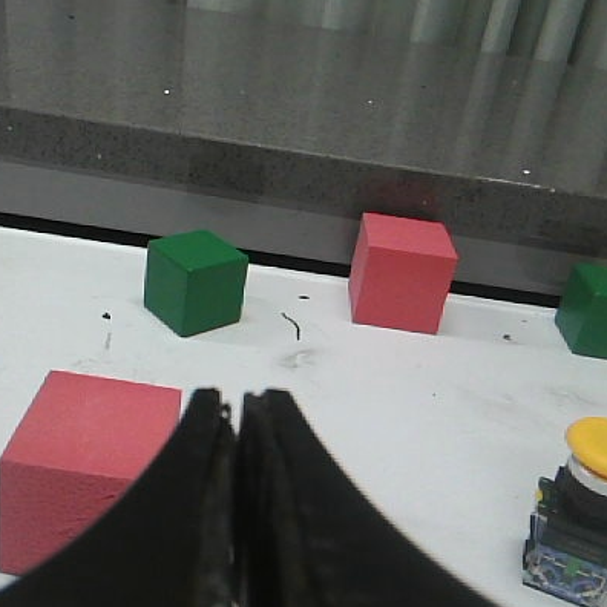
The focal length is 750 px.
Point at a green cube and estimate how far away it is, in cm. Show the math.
Location: (195, 282)
Endpoints: (196, 230), (196, 333)
Size in the image = 333 - 230 = 103 px
Actual size ≈ 6.9 cm
Depth = focal length × actual size / size in the image = 750 × 6.9 / 103 = 50.2 cm
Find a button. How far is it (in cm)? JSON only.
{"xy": [592, 514], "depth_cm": 31.0}
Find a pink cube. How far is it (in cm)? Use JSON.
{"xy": [85, 466], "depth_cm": 27.4}
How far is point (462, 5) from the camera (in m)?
1.124
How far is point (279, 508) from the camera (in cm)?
8.3
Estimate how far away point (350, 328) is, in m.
0.517
